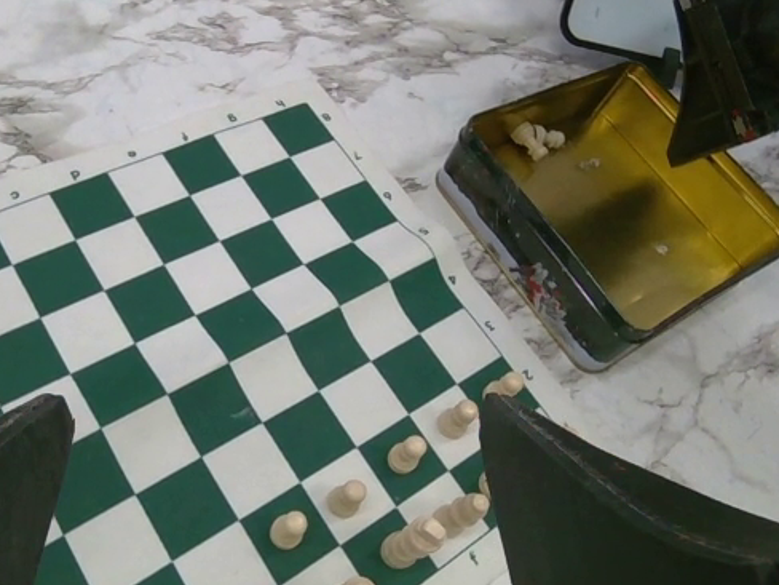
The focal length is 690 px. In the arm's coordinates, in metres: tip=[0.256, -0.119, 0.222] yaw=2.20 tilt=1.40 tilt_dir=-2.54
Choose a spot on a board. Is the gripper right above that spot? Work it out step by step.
Board: at (203, 280)
Going straight down, the gripper lands at: (203, 581)
Gap right in the picture ~ -0.012 m
Gap up in the picture ~ 0.164 m
Picture right, in the arm's axes = (cos(yaw), sin(yaw)) = (cos(2.20), sin(2.20)) = (-0.589, 0.808)
Picture up, in the arm's axes = (-sin(yaw), cos(yaw)) = (-0.808, -0.589)
Move = gap right * picture right + gap up * picture up = -0.012 * (-0.589, 0.808) + 0.164 * (-0.808, -0.589) = (-0.125, -0.106) m
Target = tip + move = (0.256, -0.119) + (-0.125, -0.106) = (0.131, -0.225) m
Length of the move = sqrt((-0.125)**2 + (-0.106)**2) = 0.164 m
Lined up (within 0.02 m)? 0.164 >= 0.02, so no
